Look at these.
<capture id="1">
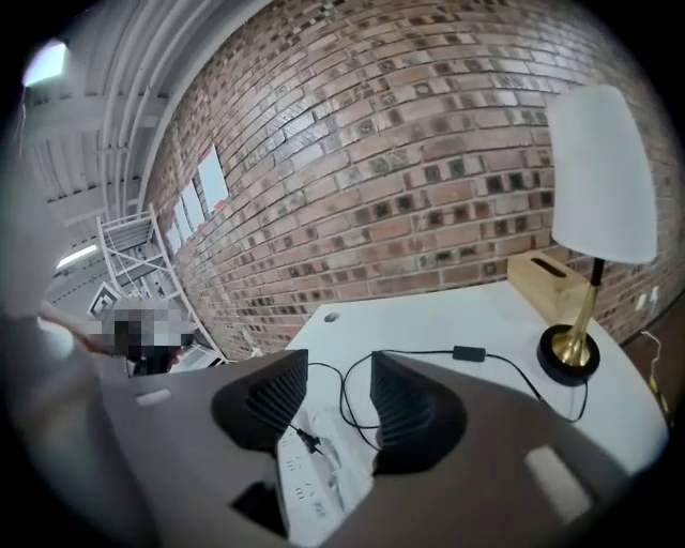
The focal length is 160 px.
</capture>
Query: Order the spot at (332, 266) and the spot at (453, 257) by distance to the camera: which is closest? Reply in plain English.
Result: Pretty sure it's the spot at (453, 257).
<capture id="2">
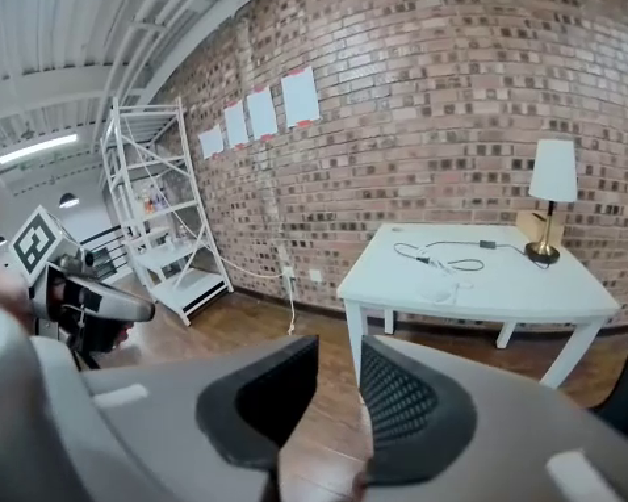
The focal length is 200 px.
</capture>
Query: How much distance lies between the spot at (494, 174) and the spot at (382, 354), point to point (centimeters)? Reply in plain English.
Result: Roughly 99.3 centimeters.
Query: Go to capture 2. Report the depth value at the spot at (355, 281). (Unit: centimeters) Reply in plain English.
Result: The camera is 57.8 centimeters from the spot at (355, 281).
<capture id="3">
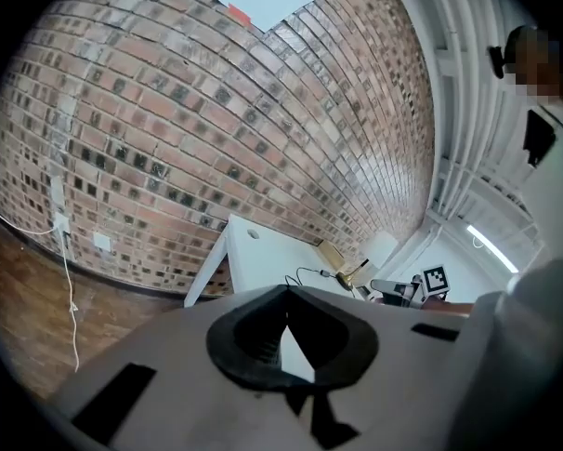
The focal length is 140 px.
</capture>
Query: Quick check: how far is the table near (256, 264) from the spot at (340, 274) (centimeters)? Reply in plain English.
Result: The distance is about 56.4 centimeters.
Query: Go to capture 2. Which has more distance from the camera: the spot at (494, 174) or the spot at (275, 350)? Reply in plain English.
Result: That's the spot at (494, 174).
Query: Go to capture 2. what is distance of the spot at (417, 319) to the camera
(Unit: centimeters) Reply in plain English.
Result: The depth is 113.4 centimeters.
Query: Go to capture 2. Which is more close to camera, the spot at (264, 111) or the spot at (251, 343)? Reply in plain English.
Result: The spot at (264, 111) is closest.
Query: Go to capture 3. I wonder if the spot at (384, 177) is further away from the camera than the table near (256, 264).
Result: yep
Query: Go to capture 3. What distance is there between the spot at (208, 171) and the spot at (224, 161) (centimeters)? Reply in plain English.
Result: roughly 6.5 centimeters
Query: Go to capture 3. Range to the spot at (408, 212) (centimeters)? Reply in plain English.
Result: Looks like 155.6 centimeters.
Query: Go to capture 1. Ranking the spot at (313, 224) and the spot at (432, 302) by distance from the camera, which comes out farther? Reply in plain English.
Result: The farther one is the spot at (313, 224).
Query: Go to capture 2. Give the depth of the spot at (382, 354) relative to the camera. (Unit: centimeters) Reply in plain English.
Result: About 8.8 centimeters from the camera.
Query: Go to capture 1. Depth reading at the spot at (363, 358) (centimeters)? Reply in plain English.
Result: I'd say 33.8 centimeters.
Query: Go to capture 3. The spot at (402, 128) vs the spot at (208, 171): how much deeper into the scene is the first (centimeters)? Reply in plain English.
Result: About 18.9 centimeters.
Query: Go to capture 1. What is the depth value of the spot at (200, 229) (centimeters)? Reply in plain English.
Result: That's 79.5 centimeters.
